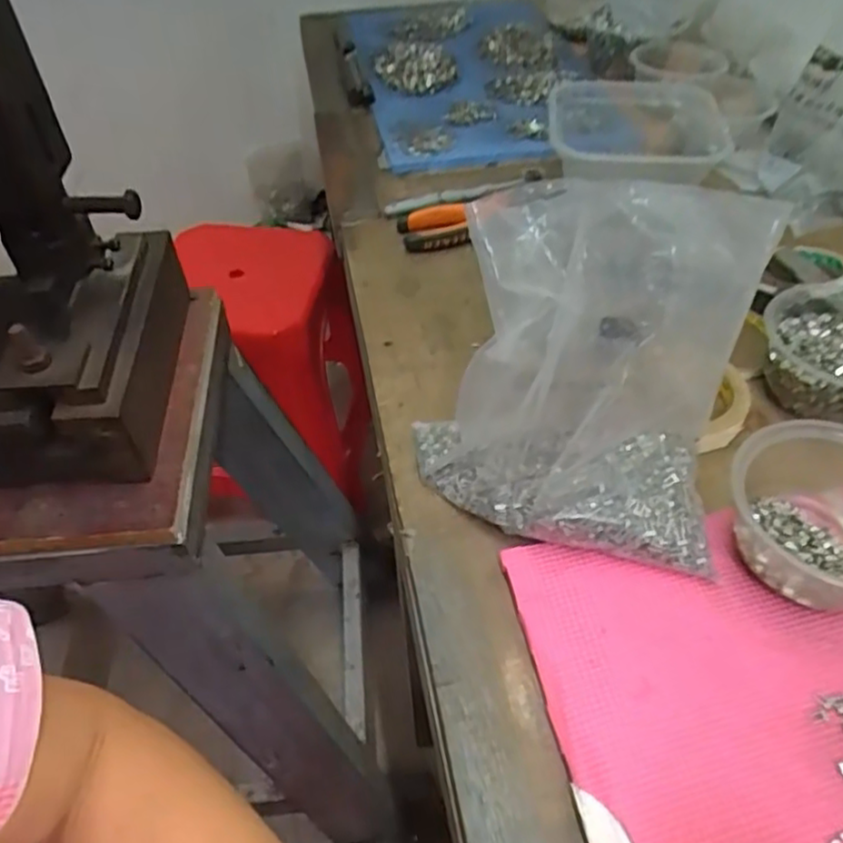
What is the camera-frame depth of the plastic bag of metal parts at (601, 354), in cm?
42.1
